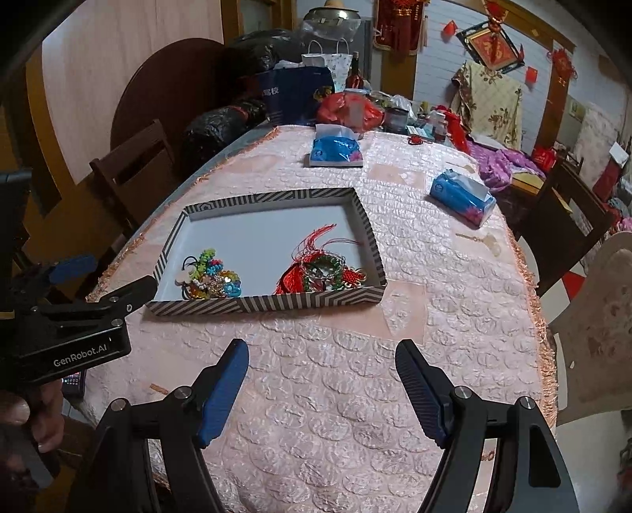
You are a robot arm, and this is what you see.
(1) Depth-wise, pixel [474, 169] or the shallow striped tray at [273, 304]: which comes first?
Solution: The shallow striped tray at [273, 304]
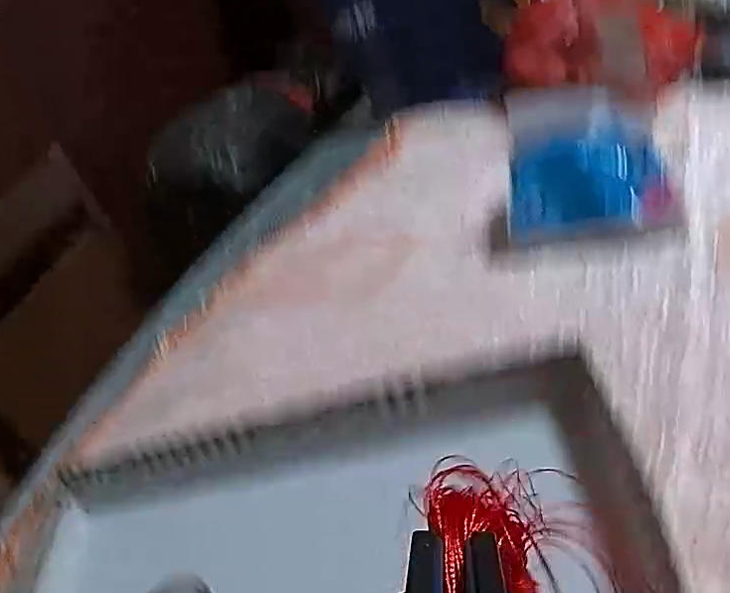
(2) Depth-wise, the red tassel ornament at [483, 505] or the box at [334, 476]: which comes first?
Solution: The red tassel ornament
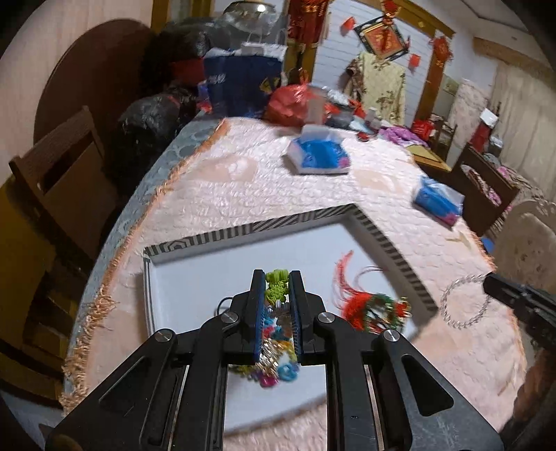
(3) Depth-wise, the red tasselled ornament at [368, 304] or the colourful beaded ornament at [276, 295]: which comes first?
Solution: The colourful beaded ornament
